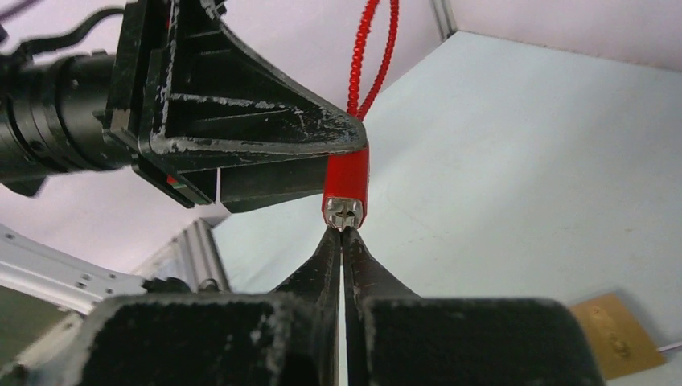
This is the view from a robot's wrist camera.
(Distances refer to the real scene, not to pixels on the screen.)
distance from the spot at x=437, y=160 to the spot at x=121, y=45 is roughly 49 cm
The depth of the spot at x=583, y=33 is 55 cm.
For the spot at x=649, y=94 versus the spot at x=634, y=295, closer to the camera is the spot at x=634, y=295.
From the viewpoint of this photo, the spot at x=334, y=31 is 72 cm away.
